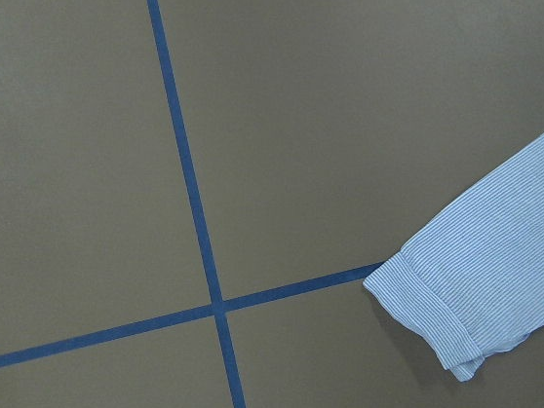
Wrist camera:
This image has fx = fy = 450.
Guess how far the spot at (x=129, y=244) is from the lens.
40.5 cm

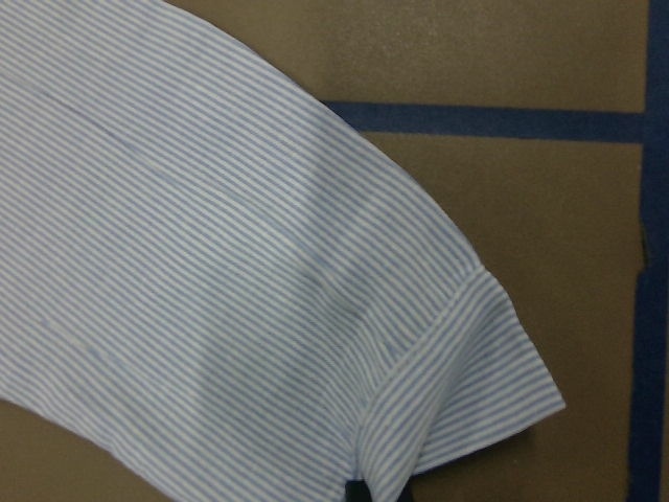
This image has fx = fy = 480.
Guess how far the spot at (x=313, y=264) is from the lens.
15.5 cm

